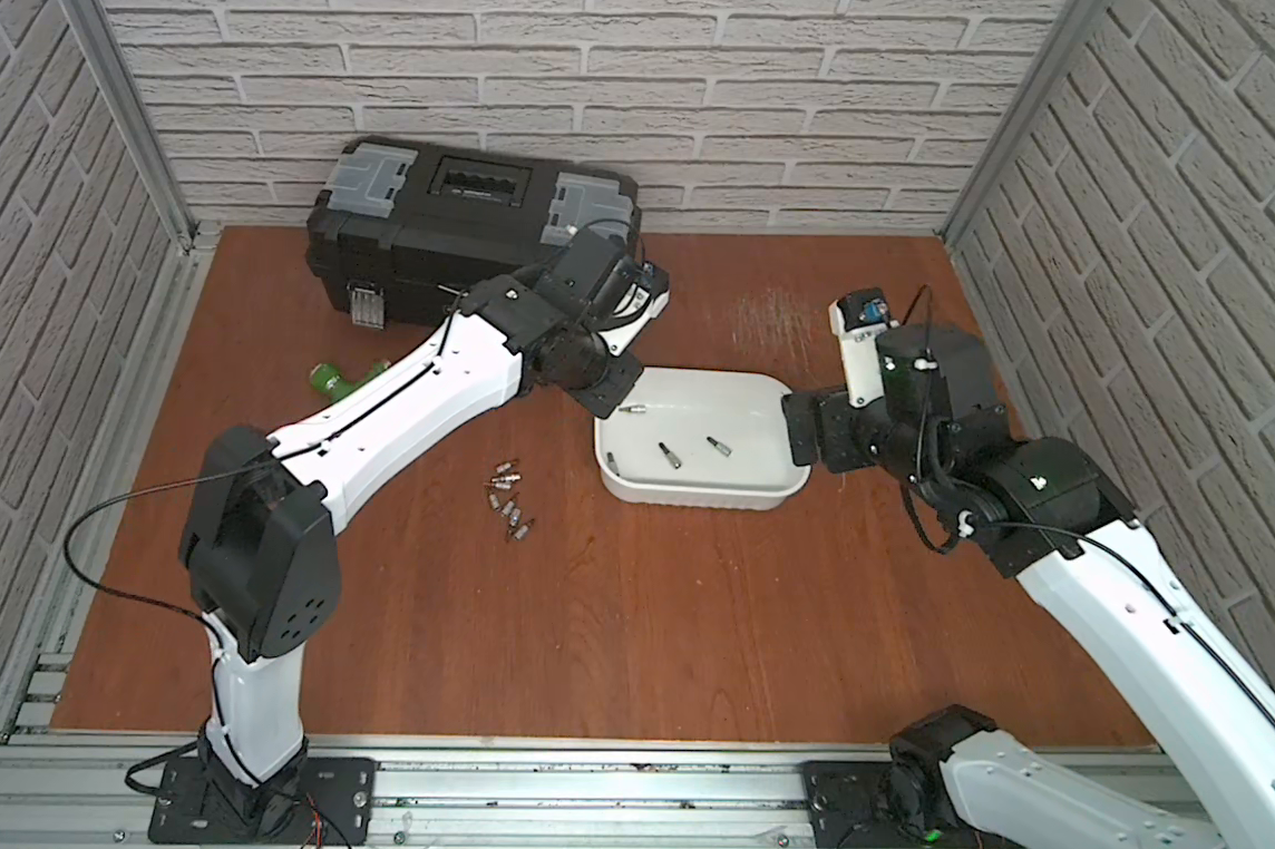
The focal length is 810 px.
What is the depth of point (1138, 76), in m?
0.89
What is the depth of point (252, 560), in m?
0.48
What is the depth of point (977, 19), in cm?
99.8
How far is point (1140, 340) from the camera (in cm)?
88.5
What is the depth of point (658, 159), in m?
1.17
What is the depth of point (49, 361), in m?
0.93
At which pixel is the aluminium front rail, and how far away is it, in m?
(503, 832), 0.741 m
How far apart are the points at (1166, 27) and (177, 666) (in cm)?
123.6
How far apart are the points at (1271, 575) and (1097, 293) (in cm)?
34.0
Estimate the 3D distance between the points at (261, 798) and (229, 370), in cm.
55.5
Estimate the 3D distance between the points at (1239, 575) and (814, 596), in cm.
38.5
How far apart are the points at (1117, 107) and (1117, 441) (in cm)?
38.1
